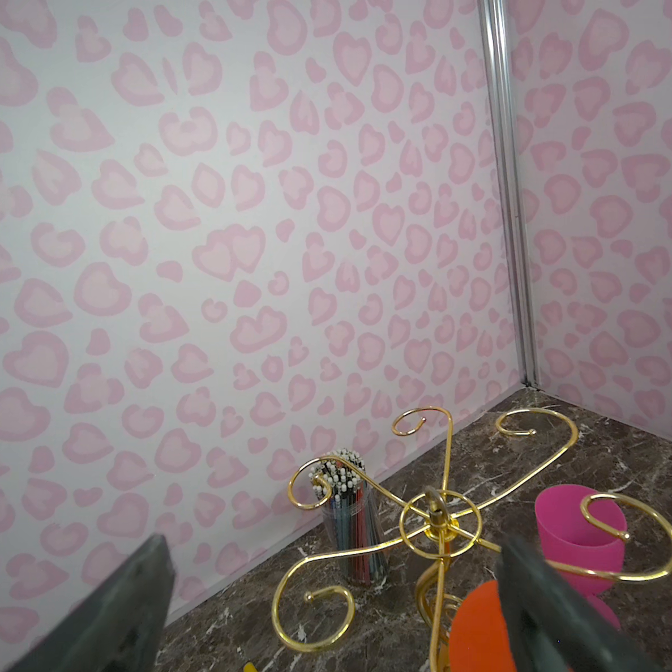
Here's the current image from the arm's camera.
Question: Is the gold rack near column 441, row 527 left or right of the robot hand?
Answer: Right

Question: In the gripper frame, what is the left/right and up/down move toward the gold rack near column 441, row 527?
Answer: 8.0 cm right, 14.1 cm down

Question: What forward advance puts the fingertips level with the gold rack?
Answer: 12.0 cm

